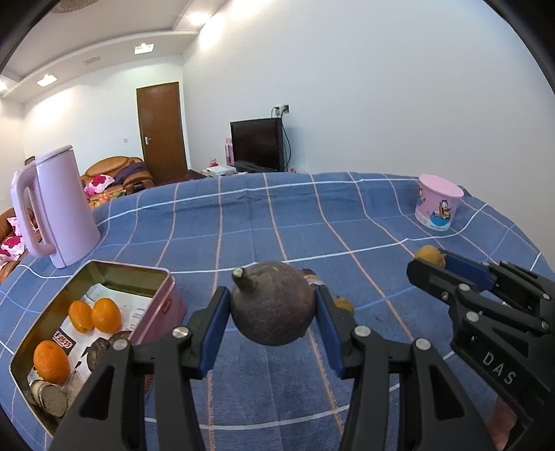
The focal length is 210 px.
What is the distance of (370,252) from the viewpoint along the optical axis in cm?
27.0

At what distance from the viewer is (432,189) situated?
29.1 centimetres

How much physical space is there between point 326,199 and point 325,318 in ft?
1.045

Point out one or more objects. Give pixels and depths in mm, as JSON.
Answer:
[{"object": "dark round fruit", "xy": [273, 306], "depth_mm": 97}, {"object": "blue checked cloth", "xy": [242, 221], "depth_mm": 355}]

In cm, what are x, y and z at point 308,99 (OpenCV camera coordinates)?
(26.4, -98.3, 126.7)

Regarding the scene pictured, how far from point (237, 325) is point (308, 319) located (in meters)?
0.038

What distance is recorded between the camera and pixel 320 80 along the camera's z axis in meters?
1.115

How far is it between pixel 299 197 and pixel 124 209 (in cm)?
36.1

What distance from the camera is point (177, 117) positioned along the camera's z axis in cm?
343.7

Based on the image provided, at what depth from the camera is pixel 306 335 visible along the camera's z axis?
0.172 metres

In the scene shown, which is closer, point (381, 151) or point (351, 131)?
point (381, 151)

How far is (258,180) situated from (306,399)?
0.356m

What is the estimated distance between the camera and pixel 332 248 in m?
0.285

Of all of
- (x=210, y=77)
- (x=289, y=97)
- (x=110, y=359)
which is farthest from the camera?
(x=210, y=77)

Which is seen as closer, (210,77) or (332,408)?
(332,408)

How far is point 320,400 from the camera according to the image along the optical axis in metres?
0.118

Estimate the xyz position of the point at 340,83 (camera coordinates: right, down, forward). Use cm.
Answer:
(43.0, -96.0, 101.4)

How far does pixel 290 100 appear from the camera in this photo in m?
1.403
